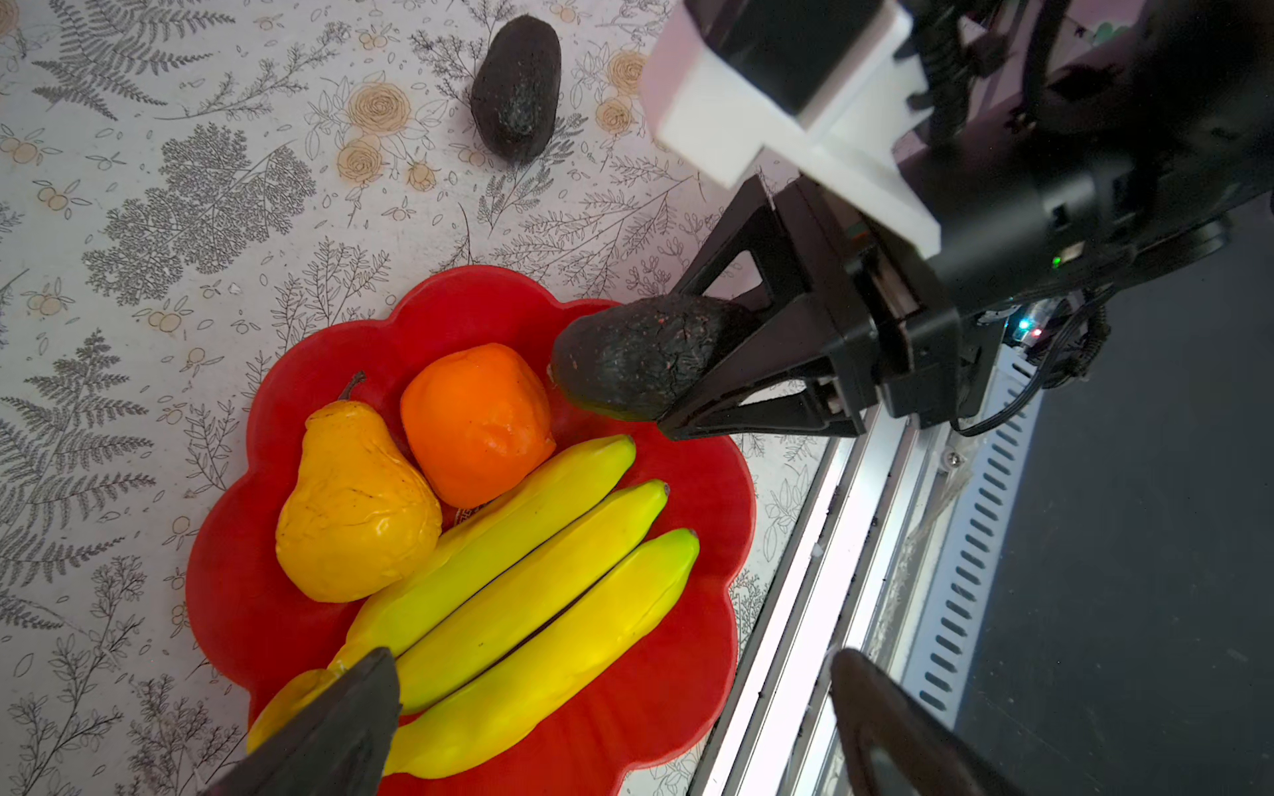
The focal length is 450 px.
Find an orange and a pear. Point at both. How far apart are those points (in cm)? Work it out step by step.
Orange: pixel (475, 402), depth ≈ 21.0 cm
Pear: pixel (360, 518), depth ≈ 18.7 cm
Gap across the image ≈ 6.1 cm
Depth gap = 21.0 − 18.7 = 2.3 cm
Straight-line distance = √(gap across the image² + depth gap²) = √(6.1² + 2.3²) = 6.5 cm
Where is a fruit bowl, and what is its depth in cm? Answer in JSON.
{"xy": [267, 634], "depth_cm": 19.7}
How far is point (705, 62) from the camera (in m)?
0.094
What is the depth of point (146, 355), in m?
0.250
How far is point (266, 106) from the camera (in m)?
0.290
